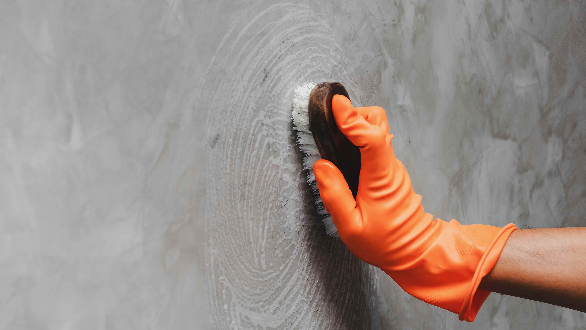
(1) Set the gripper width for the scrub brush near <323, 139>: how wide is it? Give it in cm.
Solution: 4.7 centimetres
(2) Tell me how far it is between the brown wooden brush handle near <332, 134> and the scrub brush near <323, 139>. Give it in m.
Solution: 0.011 metres
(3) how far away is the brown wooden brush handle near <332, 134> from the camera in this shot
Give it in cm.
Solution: 44.8 centimetres
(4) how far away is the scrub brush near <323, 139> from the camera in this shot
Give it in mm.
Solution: 453 millimetres
